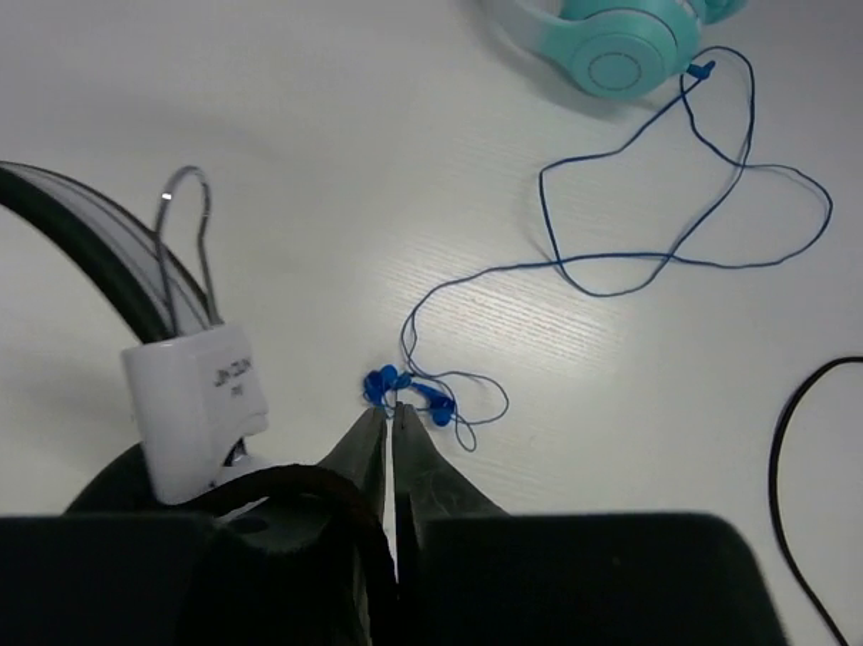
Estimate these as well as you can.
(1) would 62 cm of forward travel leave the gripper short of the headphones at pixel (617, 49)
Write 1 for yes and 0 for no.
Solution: 0
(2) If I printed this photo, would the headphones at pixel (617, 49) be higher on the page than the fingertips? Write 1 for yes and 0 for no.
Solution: 1
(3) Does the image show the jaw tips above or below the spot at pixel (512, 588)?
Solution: above
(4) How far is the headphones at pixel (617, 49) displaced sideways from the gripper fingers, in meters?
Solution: 0.134 m to the right
